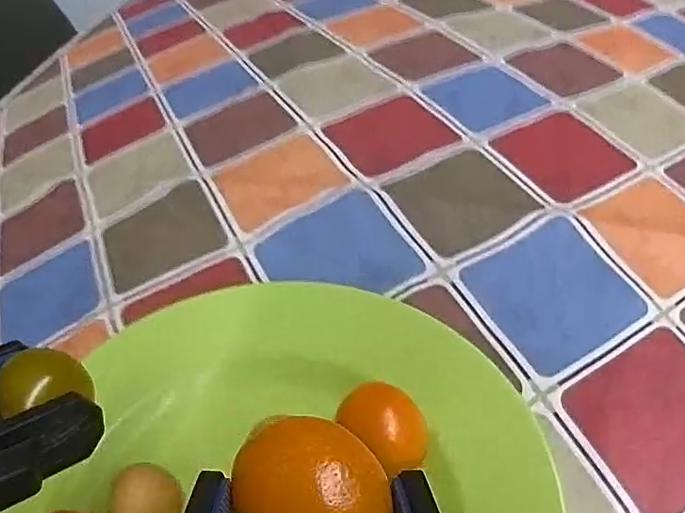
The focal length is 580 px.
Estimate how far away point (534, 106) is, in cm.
32.9
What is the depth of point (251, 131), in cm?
36.5
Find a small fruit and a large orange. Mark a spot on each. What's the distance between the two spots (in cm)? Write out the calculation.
Small fruit: at (377, 414), depth ≈ 18.9 cm
Large orange: at (314, 512), depth ≈ 10.8 cm
Gap across the image ≈ 2.3 cm
Depth gap = 18.9 - 10.8 = 8.1 cm
Distance = √(gap across the image² + depth gap²) = √(2.3² + 8.1²) = 8.4 cm
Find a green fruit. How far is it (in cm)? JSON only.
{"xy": [31, 376], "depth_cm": 13.9}
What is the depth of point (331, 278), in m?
0.272
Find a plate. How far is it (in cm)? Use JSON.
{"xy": [188, 380], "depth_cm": 23.9}
